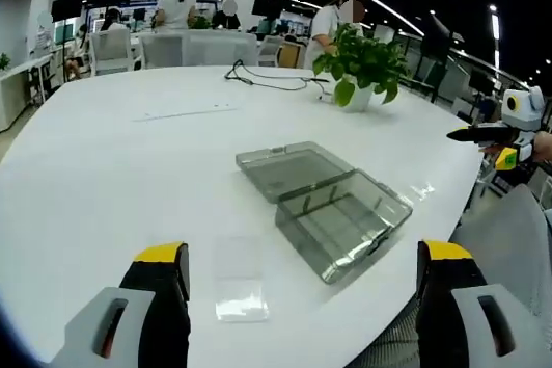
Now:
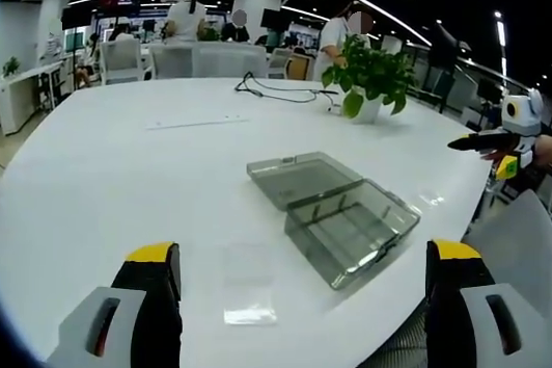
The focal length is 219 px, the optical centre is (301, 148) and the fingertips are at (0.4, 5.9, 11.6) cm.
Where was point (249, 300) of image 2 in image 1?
[242, 294]
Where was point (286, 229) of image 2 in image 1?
[277, 221]
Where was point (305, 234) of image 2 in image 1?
[296, 226]
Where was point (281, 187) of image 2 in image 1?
[272, 178]
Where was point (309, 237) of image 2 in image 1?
[300, 229]
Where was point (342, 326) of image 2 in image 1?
[335, 322]
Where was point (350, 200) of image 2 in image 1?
[341, 191]
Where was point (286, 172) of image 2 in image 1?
[277, 162]
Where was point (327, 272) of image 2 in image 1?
[318, 266]
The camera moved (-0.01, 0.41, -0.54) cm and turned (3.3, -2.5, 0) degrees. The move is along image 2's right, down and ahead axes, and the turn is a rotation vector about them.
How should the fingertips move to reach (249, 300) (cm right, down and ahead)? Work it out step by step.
Same point in image 1: (242, 294)
Lens distortion: too large to triangulate
Depth: about 17.7 cm
Right of the camera: about -5.2 cm
Down from the camera: about 15.3 cm
From the fingertips = (right, down, depth) - fingertips = (-5.2, 15.3, 17.7) - (0.4, 5.9, 11.6) = (-5.6, 9.4, 6.1) cm
Would closing now pinch that exact spot? no
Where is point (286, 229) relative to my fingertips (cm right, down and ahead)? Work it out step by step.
Same point in image 1: (277, 221)
Lens distortion: small
With the camera's turn undone = (277, 221) rotated by (-3.3, 2.5, 0) degrees = (286, 235)
Parallax in y = 235 - 229 = 6 px, too small to triangulate
Depth: about 26.3 cm
Right of the camera: about -1.8 cm
Down from the camera: about 10.2 cm
From the fingertips = (right, down, depth) - fingertips = (-1.8, 10.2, 26.3) - (0.4, 5.9, 11.6) = (-2.2, 4.3, 14.7) cm
Would closing now pinch that exact spot? no
